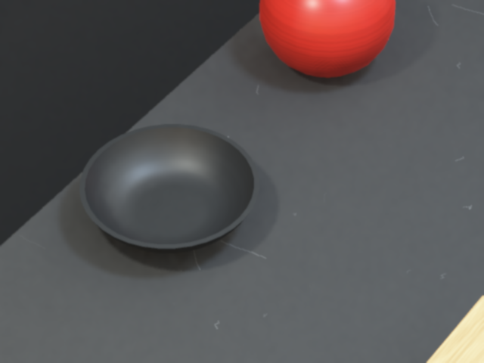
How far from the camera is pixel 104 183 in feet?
3.08

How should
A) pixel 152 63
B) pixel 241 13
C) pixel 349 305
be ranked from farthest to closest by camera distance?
pixel 241 13 → pixel 152 63 → pixel 349 305

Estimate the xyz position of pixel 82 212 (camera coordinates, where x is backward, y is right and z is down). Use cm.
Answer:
(-94.2, -9.2, 1.8)

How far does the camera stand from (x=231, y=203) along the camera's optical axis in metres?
0.93

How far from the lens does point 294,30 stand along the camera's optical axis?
3.219ft

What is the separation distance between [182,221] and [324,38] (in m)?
0.14

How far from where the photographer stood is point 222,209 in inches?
36.81

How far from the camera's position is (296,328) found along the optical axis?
2.874 feet

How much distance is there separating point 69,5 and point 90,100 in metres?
0.10

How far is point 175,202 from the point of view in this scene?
0.94 metres

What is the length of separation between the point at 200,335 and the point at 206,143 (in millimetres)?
133

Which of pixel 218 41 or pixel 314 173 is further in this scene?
pixel 218 41

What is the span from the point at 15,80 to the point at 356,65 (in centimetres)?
26.1

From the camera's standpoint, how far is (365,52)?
0.99m

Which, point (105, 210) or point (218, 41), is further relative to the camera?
point (218, 41)

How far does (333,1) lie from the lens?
0.97 meters

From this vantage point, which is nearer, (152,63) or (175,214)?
(175,214)

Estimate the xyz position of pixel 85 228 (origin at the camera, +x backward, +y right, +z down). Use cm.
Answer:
(-93.2, -8.9, 2.7)

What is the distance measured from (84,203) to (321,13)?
0.19 m

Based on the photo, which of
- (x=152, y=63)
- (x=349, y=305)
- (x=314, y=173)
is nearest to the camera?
(x=349, y=305)

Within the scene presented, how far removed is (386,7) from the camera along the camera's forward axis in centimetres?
98.9

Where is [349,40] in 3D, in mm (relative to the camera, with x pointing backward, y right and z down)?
(-980, 65, -85)

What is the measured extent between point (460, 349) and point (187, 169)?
8.84 inches
